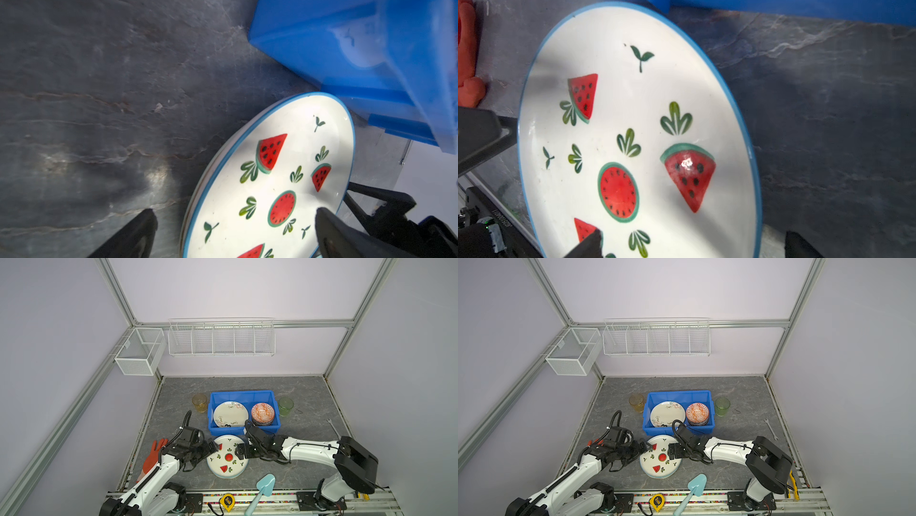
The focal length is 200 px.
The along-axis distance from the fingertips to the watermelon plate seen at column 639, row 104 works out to 2.2 in.
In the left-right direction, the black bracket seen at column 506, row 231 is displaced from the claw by 9.3 in to the left.
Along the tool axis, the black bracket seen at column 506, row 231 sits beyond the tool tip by 4.6 in.
